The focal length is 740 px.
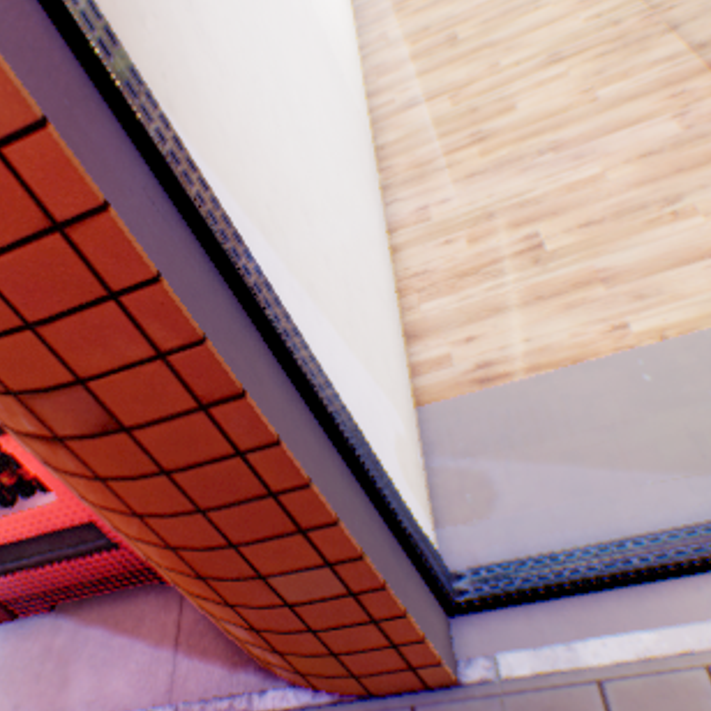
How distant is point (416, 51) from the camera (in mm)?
6604

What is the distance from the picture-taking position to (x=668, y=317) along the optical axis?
147 inches

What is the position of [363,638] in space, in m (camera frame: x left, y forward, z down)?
(-0.01, 2.65, 0.96)

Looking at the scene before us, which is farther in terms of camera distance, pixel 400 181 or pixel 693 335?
pixel 400 181

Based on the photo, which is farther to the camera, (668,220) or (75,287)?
(668,220)

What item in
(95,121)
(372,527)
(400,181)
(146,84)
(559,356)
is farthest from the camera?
(400,181)

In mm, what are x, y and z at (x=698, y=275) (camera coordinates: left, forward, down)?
(-1619, 3838, -405)

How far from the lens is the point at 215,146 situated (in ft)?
6.91

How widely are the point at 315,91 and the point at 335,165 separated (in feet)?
1.55

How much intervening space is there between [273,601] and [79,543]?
1393 mm

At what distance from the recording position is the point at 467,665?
2987mm

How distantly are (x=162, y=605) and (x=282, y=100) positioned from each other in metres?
2.49

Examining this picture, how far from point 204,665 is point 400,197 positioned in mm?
3266

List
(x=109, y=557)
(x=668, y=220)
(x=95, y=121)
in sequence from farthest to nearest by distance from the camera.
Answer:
(x=668, y=220)
(x=109, y=557)
(x=95, y=121)

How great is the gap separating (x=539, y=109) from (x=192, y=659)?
4145 millimetres

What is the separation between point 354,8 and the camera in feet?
25.9

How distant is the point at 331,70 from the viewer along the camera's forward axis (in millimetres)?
4905

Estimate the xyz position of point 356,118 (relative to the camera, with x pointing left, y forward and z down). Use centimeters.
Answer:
(2, 538, -175)

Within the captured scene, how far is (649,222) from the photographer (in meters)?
4.19

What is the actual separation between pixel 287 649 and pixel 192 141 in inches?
73.5

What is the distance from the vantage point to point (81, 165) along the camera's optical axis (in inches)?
51.0

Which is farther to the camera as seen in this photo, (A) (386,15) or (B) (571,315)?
(A) (386,15)

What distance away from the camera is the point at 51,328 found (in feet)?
5.09
